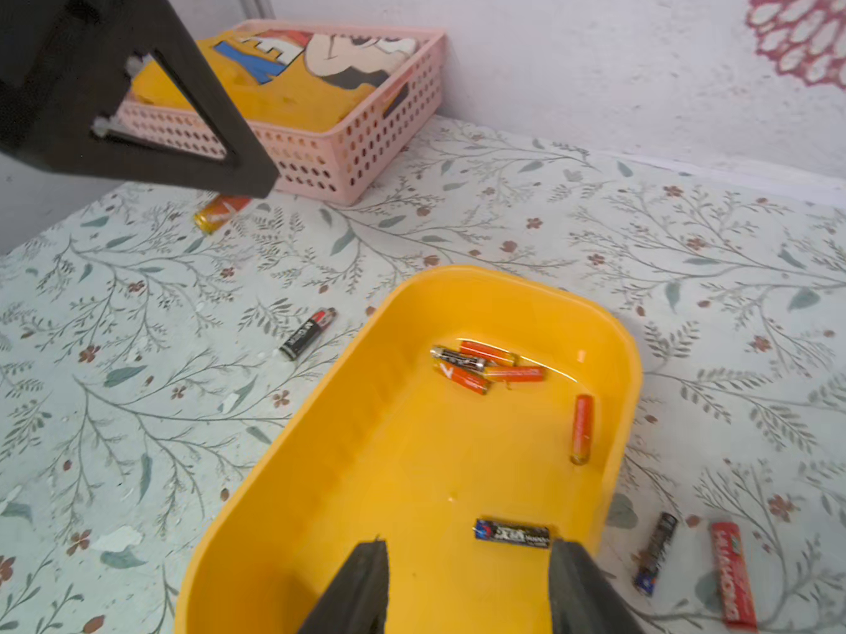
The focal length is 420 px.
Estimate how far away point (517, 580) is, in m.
0.232
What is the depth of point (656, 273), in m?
0.362
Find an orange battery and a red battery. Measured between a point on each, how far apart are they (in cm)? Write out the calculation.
Orange battery: pixel (581, 424), depth ≈ 27.3 cm
Red battery: pixel (727, 536), depth ≈ 22.4 cm
Offset in the image plane ≈ 8.0 cm
Depth offset = 27.3 - 22.4 = 4.9 cm
Distance = sqrt(offset in the image plane^2 + depth offset^2) = sqrt(8.0^2 + 4.9^2) = 9.4 cm
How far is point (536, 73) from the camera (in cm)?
49.9
